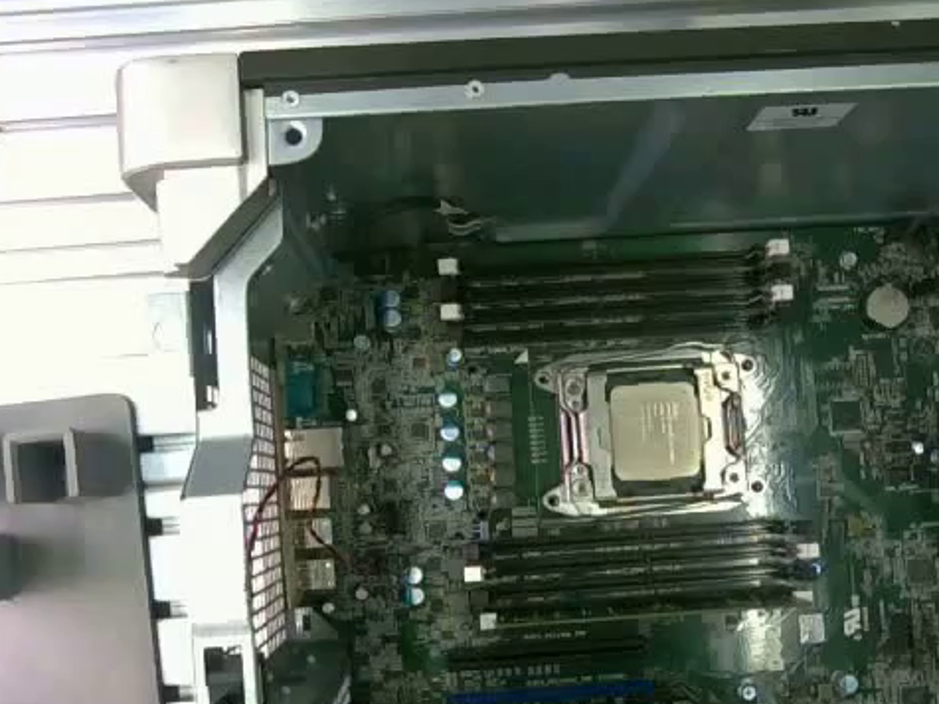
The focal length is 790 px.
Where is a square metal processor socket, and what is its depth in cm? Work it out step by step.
Pixel: (655, 420)
Endpoints: (656, 382), (656, 481)
Size in the image = 481 - 382 = 99 px
Physical size: about 4.4 cm
Depth = focal length * physical size / size in the image = 790 * 4.4 / 99 = 35.1 cm
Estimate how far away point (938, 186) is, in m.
0.322
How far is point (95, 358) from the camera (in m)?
0.374
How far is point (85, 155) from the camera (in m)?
0.378
